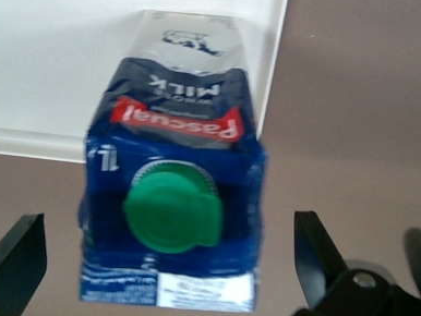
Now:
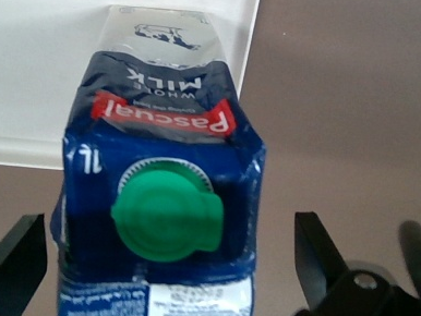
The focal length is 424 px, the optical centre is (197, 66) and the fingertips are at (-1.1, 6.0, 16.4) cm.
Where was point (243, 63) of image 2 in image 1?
[271, 65]
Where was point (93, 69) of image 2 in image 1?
[119, 75]
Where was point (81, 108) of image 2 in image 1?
[103, 112]
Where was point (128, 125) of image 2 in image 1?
[143, 129]
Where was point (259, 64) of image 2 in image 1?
[287, 66]
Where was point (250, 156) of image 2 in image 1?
[250, 162]
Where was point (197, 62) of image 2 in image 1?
[218, 69]
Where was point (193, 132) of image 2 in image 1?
[202, 137]
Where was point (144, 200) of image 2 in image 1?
[152, 197]
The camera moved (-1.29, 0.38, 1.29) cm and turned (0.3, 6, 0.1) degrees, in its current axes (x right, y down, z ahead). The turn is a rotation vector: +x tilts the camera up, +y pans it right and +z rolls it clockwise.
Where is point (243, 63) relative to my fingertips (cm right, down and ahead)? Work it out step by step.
In image 1: (271, 65)
Lens distortion: small
With the camera's turn undone = (271, 65) rotated by (-0.3, -6, -0.1) degrees = (226, 67)
Parallax in x = 226 - 243 = -17 px
Pixels from centre = 226 - 197 = 29 px
Depth = (focal length · move right - pixels from centre · move ahead) / parallax = (424 · (-1.29) - 29 · 1.29) / (-17) = (-546.96 - 37.41) / (-17) = -584.37 / (-17) = 34.4 cm
Right of the camera = (x - centre x) · depth / focal length = (243 - 197) · 34.4 / 424 = 3.7 cm
Down from the camera = (y - centre y) · depth / focal length = (63 - 66) · 34.4 / 424 = -0.2 cm
Offset = (right, down, depth) - fingertips = (3.7, -0.2, 34.4) - (-1.1, 6.0, 16.4) = (4.8, -6.2, 18.0) cm
Would closing now pinch that exact spot? no
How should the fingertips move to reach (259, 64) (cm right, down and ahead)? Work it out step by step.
In image 1: (287, 66)
Lens distortion: small
With the camera's turn undone = (287, 66) rotated by (-0.3, -6, -0.1) degrees = (241, 68)
Parallax in x = 241 - 259 = -18 px
Pixels from centre = 241 - 197 = 44 px
Depth = (focal length · move right - pixels from centre · move ahead) / parallax = (424 · (-1.29) - 44 · 1.29) / (-18) = (-546.96 - 56.76) / (-18) = -603.72 / (-18) = 33.5 cm
Right of the camera = (x - centre x) · depth / focal length = (259 - 197) · 33.5 / 424 = 4.9 cm
Down from the camera = (y - centre y) · depth / focal length = (64 - 66) · 33.5 / 424 = -0.2 cm
Offset = (right, down, depth) - fingertips = (4.9, -0.2, 33.5) - (-1.1, 6.0, 16.4) = (6.0, -6.2, 17.1) cm
Would closing now pinch that exact spot? no
